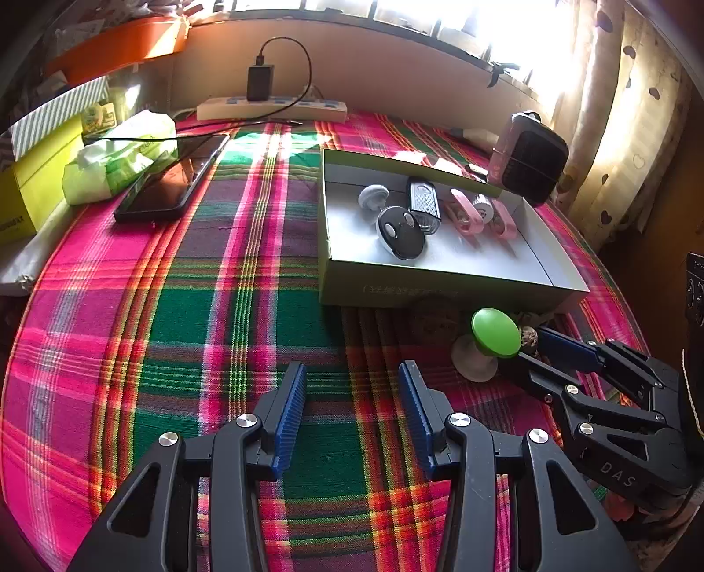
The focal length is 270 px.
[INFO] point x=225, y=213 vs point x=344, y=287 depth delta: 4.7 cm
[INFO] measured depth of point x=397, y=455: 11.3 cm
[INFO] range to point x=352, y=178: 23.5 cm
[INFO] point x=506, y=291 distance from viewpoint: 15.8 cm
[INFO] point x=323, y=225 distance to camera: 15.5 cm
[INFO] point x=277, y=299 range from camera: 15.2 cm
